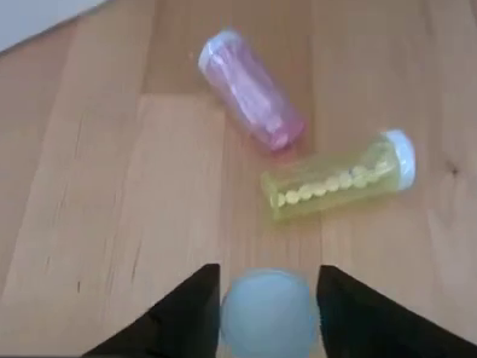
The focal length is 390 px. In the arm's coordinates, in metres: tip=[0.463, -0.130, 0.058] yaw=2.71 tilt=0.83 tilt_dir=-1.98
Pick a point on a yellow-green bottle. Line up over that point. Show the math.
Yellow-green bottle: pixel (310, 185)
Where the gripper would land: (271, 286)
Gap right in the picture ≈ 0.022 m
Gap up in the picture ≈ 0.060 m
Picture right, in the arm's axes = (cos(yaw), sin(yaw)) = (cos(2.71), sin(2.71)) = (-0.908, 0.418)
Picture up, in the arm's axes = (-sin(yaw), cos(yaw)) = (-0.418, -0.908)
Move = gap right * picture right + gap up * picture up = 0.022 * (-0.908, 0.418) + 0.060 * (-0.418, -0.908) = (-0.045, -0.045) m
Goal = tip + move = (0.463, -0.130) + (-0.045, -0.045) = (0.418, -0.175) m
Distance to move = sqrt((-0.045)^2 + (-0.045)^2) = 0.064 m
Lined up to begin with (within 0.02 m)? 0.064 >= 0.02, so no
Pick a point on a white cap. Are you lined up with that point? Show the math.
White cap: pixel (402, 143)
Where the gripper would land: (271, 286)
Gap right in the picture ≈ 0.059 m
Gap up in the picture ≈ 0.070 m
Picture right, in the arm's axes = (cos(yaw), sin(yaw)) = (cos(2.71), sin(2.71)) = (-0.908, 0.418)
Picture up, in the arm's axes = (-sin(yaw), cos(yaw)) = (-0.418, -0.908)
Move = gap right * picture right + gap up * picture up = 0.059 * (-0.908, 0.418) + 0.070 * (-0.418, -0.908) = (-0.083, -0.039) m
Goal = tip + move = (0.463, -0.130) + (-0.083, -0.039) = (0.380, -0.169) m
Distance to move = sqrt((-0.083)^2 + (-0.039)^2) = 0.092 m
Lined up (within 0.02 m)? 0.092 >= 0.02, so no
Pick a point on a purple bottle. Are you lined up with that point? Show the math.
Purple bottle: pixel (233, 69)
Where the gripper would land: (271, 286)
Gap right in the picture ≈ -0.013 m
Gap up in the picture ≈ 0.121 m
Picture right, in the arm's axes = (cos(yaw), sin(yaw)) = (cos(2.71), sin(2.71)) = (-0.908, 0.418)
Picture up, in the arm's axes = (-sin(yaw), cos(yaw)) = (-0.418, -0.908)
Move = gap right * picture right + gap up * picture up = -0.013 * (-0.908, 0.418) + 0.121 * (-0.418, -0.908) = (-0.039, -0.115) m
Goal = tip + move = (0.463, -0.130) + (-0.039, -0.115) = (0.424, -0.245) m
Distance to move = sqrt((-0.039)^2 + (-0.115)^2) = 0.121 m
Lined up (within 0.02 m)? 0.121 >= 0.02, so no
